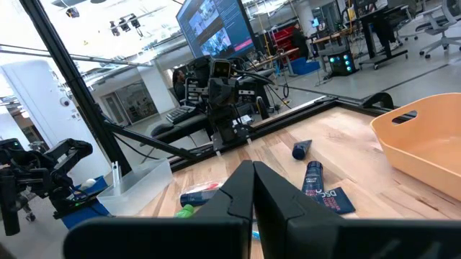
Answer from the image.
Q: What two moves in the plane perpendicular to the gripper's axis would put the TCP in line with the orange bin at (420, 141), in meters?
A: right by 0.316 m, down by 0.103 m
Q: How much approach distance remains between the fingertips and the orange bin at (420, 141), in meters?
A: around 0.275 m
